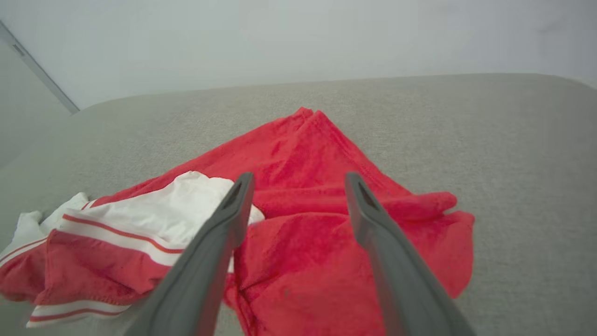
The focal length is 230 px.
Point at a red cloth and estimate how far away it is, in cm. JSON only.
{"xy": [301, 286], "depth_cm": 15.9}
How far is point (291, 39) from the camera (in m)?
0.54
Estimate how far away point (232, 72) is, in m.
0.62
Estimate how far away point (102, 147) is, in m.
0.37
